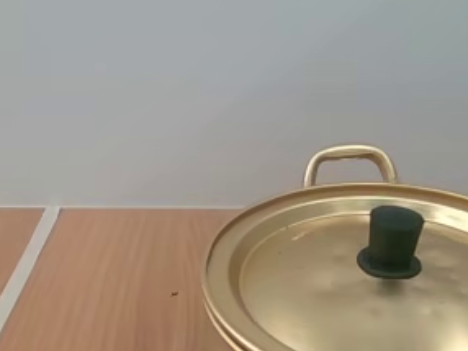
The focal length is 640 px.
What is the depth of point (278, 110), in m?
0.459
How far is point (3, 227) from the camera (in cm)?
47.8
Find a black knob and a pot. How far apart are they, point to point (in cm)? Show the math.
Black knob: at (392, 242), depth ~ 26.8 cm
Pot: at (405, 332), depth ~ 24.6 cm
Offset across the image ~ 3.5 cm
Depth offset = 26.8 - 24.6 = 2.2 cm
Distance = sqrt(offset across the image**2 + depth offset**2) = sqrt(3.5**2 + 2.2**2) = 4.1 cm
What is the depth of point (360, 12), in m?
0.422
